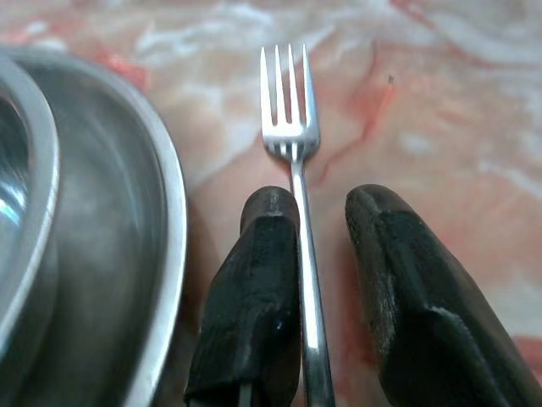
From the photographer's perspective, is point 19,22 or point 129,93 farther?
point 19,22

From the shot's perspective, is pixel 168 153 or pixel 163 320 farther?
pixel 168 153

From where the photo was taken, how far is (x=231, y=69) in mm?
171

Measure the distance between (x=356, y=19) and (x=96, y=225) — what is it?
6.93 inches

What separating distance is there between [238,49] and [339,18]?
6.4cm

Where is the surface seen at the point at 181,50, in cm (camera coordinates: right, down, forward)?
(-4.8, -8.0, 18.4)

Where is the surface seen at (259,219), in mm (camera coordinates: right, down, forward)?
(-2, 5, 82)

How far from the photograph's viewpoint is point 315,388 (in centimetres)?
8.3

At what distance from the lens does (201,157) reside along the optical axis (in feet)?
0.447

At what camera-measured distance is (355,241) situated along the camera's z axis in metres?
0.087

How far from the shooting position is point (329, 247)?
109 mm

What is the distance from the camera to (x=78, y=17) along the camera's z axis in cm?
21.3

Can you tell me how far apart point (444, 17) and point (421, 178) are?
0.411 ft

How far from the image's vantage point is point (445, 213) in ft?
0.380

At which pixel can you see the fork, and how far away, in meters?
(292, 153), 0.132 meters

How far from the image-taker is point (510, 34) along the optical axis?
0.180 m

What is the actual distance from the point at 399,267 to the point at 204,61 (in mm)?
154

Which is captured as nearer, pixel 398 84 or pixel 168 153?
pixel 168 153
